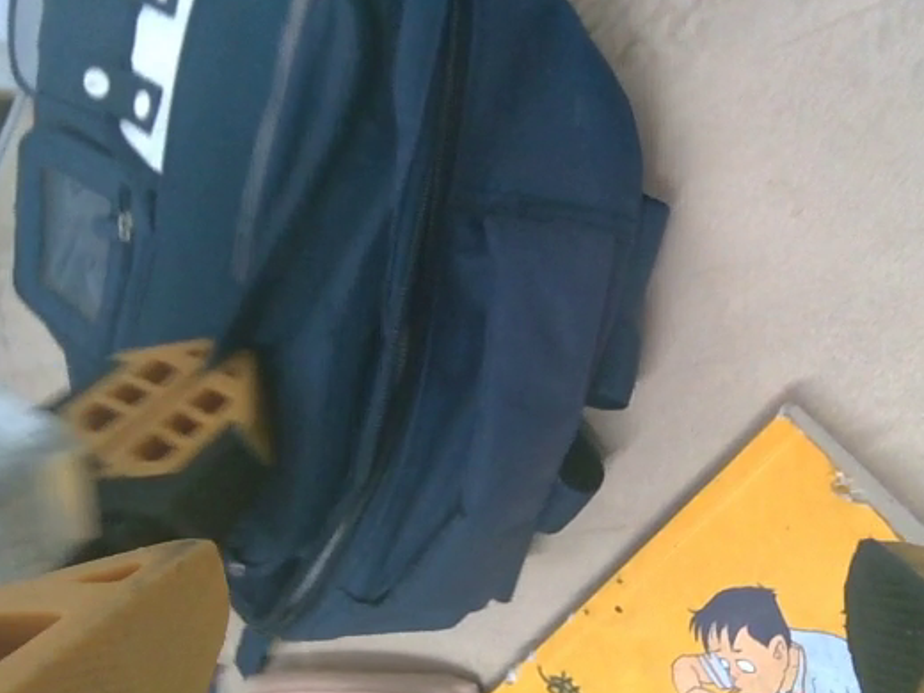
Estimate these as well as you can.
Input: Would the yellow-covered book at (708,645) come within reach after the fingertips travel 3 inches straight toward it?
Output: No.
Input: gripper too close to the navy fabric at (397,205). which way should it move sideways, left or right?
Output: Right.
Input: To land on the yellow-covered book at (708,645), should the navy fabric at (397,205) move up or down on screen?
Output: Down.
